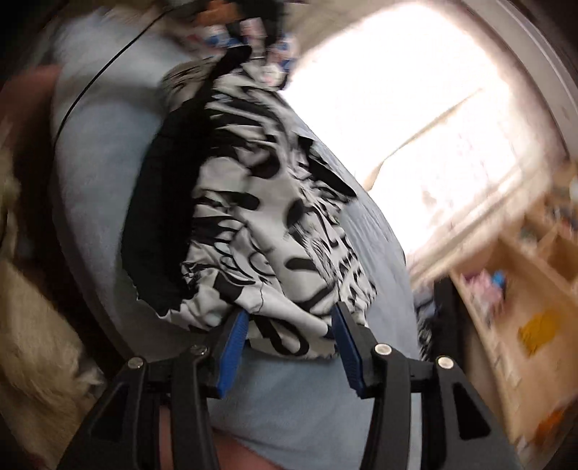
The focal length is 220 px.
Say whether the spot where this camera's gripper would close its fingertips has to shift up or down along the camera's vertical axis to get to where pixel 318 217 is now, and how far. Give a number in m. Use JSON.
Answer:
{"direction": "up", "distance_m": 0.105}

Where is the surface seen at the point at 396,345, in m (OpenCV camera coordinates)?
(0.262, 0.238, 0.463)

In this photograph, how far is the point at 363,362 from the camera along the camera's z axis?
7.0 centimetres

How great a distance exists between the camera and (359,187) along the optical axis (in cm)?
130.7

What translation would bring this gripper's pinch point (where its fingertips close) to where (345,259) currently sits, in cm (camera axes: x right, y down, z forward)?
(12.2, -1.1, 35.2)

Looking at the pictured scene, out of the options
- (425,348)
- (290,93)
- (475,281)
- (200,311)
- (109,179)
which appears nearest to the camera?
(200,311)

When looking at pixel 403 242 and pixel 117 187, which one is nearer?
pixel 117 187

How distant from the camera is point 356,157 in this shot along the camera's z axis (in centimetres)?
137.6

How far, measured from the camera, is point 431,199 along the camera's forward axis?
129.2 cm

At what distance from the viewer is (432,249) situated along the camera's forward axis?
130.5 centimetres

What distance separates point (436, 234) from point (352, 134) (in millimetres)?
894

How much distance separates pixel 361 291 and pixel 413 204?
1.223m

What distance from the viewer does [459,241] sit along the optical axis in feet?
4.004

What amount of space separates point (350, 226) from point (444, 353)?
0.782 m

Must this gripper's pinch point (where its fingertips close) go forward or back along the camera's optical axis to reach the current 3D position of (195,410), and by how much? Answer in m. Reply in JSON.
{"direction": "back", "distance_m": 0.084}

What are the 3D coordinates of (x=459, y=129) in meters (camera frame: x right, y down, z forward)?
(1.154, -0.808, 1.010)

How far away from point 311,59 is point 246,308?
1.776m

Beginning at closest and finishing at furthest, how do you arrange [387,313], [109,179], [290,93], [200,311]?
1. [200,311]
2. [109,179]
3. [387,313]
4. [290,93]

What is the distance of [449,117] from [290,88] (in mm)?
1142

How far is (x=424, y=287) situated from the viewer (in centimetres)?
132.5

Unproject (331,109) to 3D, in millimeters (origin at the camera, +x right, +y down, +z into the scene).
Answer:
(288, -960, 1300)

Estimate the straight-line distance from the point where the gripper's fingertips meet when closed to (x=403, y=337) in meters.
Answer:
0.553

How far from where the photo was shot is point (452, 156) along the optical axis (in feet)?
3.649

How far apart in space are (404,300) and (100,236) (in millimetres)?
851

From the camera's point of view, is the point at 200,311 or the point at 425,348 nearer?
the point at 200,311

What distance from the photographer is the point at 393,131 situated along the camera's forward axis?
1.211 m

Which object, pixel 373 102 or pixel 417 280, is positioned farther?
pixel 417 280
